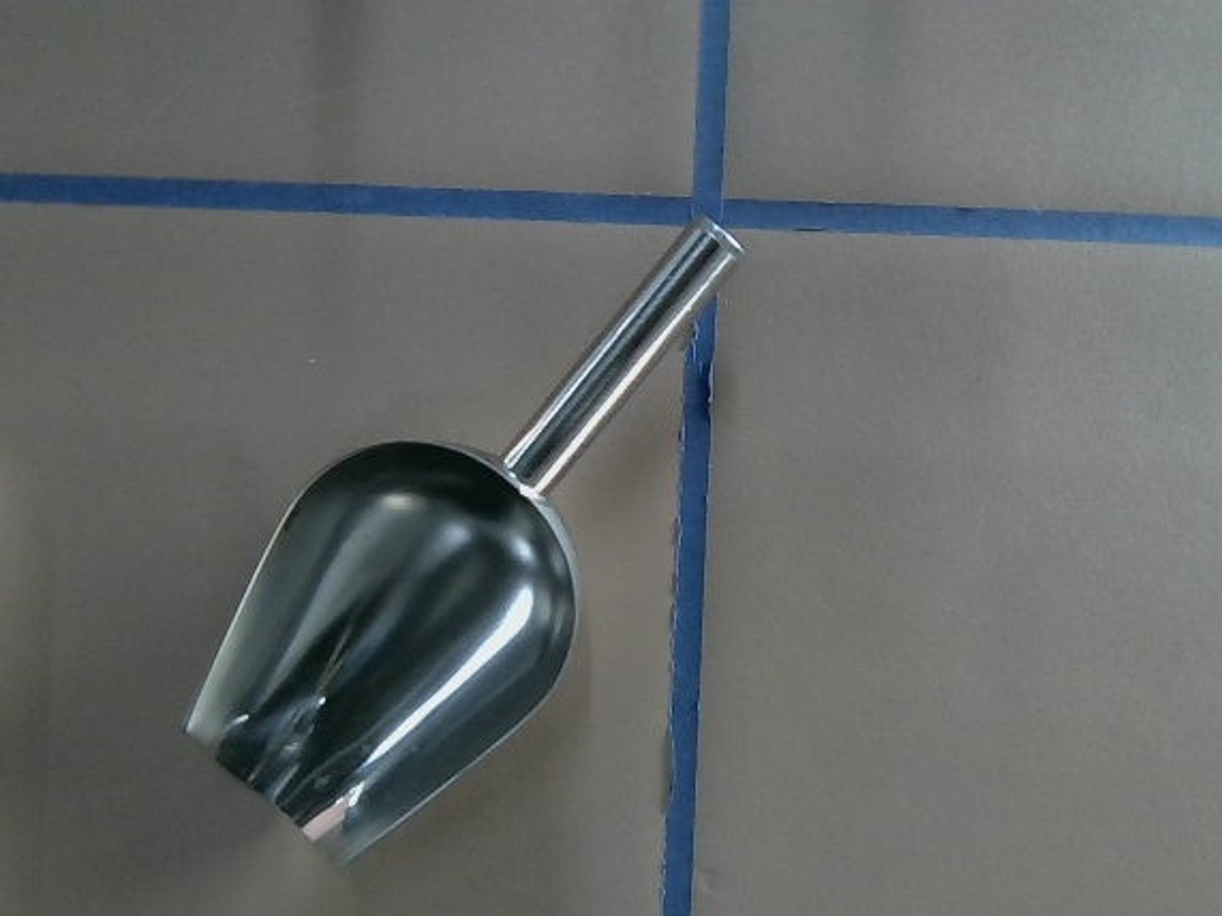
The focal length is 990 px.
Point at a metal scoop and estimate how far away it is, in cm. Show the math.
Location: (401, 630)
Endpoints: (259, 790), (726, 235)
Span in the image = sqrt((726 - 259)^2 + (790 - 235)^2) = 725 px
Real span: about 22.9 cm
Distance from the camera = focal length * real span / span in the image = 990 * 22.9 / 725 = 31.3 cm
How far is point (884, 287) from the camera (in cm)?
34.7
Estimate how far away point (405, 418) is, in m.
0.348
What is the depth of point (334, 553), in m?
0.308
